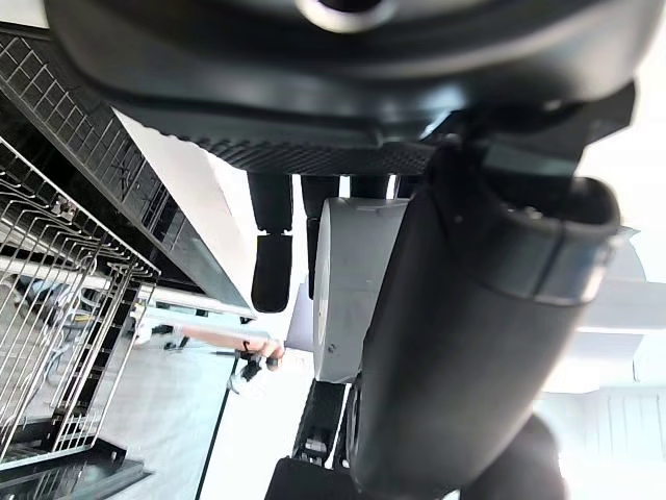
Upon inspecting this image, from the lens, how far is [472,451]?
0.060 metres

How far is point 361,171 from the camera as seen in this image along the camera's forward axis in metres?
0.095

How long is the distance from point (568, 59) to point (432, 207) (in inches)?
0.96

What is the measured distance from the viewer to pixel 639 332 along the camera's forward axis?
118mm

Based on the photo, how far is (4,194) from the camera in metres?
0.355

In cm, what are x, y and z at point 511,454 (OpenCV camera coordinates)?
(3.3, 3.9, 6.4)

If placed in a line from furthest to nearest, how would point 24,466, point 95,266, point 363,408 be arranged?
point 95,266 > point 24,466 > point 363,408

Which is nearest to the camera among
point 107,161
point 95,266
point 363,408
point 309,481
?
point 363,408

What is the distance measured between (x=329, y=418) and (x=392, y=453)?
4.14 inches

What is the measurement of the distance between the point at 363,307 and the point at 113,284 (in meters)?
0.690

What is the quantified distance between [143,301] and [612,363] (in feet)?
2.512

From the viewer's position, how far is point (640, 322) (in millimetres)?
118

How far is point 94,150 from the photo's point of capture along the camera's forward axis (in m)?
0.265

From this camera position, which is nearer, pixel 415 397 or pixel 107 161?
pixel 415 397

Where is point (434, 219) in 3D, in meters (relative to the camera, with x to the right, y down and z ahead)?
(0.013, -0.007, 0.045)

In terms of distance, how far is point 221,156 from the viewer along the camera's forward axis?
0.279 feet

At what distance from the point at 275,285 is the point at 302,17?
0.403 ft

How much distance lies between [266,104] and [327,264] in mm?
62

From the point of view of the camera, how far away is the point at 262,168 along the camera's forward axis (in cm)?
9.6

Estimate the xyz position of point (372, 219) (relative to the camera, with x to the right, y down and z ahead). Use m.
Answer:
(0.008, -0.015, 0.102)

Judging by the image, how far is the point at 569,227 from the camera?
40mm

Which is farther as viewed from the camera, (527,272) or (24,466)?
(24,466)

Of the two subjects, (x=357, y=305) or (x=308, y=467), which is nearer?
(x=357, y=305)
